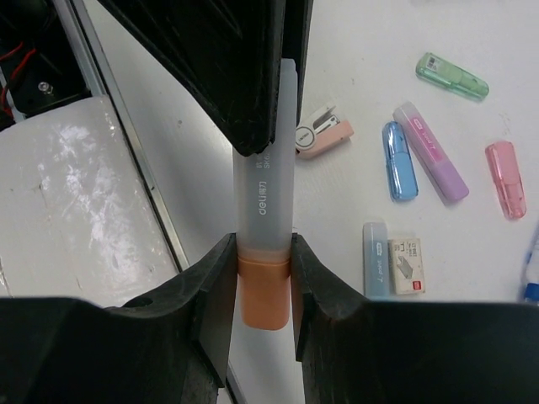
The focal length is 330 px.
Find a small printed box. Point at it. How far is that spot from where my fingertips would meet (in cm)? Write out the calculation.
Where the fingertips would meet: at (263, 242), depth ≈ 14.9 cm
Small printed box: at (405, 252), depth ≈ 32.6 cm
Forward = object depth − fingertip depth = 32.6 − 14.9 = 17.7 cm
Right of the fingertips ≈ 13.3 cm
Down from the fingertips ≈ 3.3 cm
Total distance = √(forward² + right² + down²) = √(17.7² + 13.3² + 3.3²) = 22.4 cm
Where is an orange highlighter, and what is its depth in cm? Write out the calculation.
Position in the image: (264, 174)
Opposite edges: (235, 192), (292, 194)
Size in pixels = √((292 − 235)² + (194 − 192)²) = 57 px
Actual size ≈ 2.3 cm
Distance = focal length × actual size ÷ size in pixels = 330 × 2.3 ÷ 57 = 13.3 cm
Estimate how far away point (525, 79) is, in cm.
38.8
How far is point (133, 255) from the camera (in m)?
0.313
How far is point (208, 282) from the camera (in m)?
0.090
